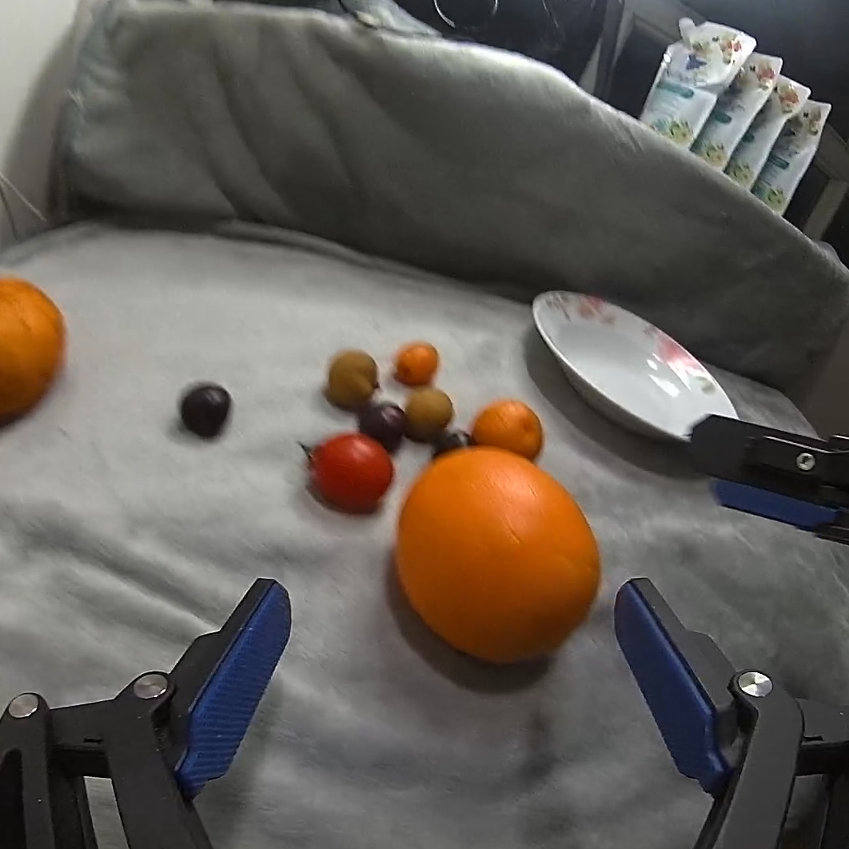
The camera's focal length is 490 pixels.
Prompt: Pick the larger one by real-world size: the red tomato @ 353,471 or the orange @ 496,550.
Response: orange

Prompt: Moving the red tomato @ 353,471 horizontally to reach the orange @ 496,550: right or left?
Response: right

